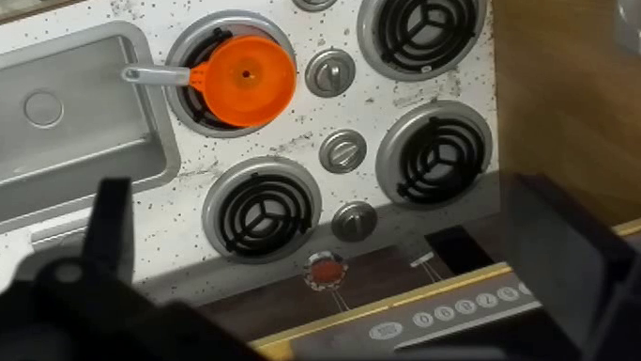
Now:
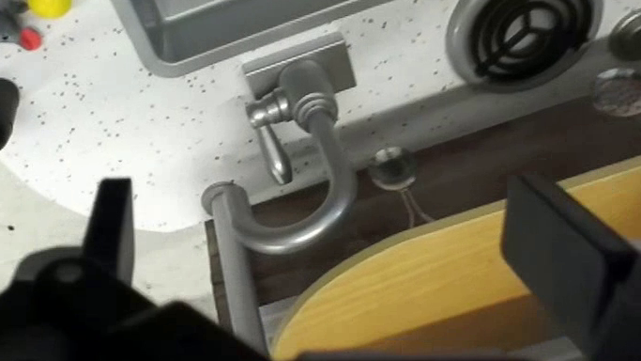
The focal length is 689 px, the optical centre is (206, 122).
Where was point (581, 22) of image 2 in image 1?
[304, 211]
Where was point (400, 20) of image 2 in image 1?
[163, 203]
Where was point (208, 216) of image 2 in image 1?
out of view
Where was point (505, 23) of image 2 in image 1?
[244, 210]
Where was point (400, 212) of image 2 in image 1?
out of view
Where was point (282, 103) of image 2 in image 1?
hidden
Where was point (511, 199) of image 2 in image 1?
on the gripper
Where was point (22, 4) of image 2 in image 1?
out of view
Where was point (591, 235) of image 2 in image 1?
on the gripper
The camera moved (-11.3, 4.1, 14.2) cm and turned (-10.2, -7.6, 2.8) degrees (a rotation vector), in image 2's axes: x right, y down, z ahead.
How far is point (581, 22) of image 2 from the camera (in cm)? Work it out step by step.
Same point in image 1: (304, 211)
Lens distortion: small
With the camera's turn undone = (304, 211) rotated by (10.2, 7.6, -2.8) degrees = (400, 81)
Disparity in x = 400 - 581 = -181 px
Pixels from centre = 400 - 206 = 194 px
Depth = (focal length * move right - pixels from centre * move ahead) / disparity = (689 * (-11.3) - 194 * 14.2) / (-181) = (-7785.7 - 2754.8) / (-181) = -10540.5 / (-181) = 58.2 cm
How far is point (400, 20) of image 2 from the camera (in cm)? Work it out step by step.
Same point in image 1: (163, 203)
Lens distortion: small
With the camera's turn undone = (163, 203) rotated by (10.2, 7.6, -2.8) degrees = (256, 80)
Disparity in x = 256 - 400 = -144 px
Pixels from centre = 256 - 206 = 50 px
Depth = (focal length * move right - pixels from centre * move ahead) / disparity = (689 * (-11.3) - 50 * 14.2) / (-144) = (-7785.7 - 710) / (-144) = -8495.7 / (-144) = 59.0 cm
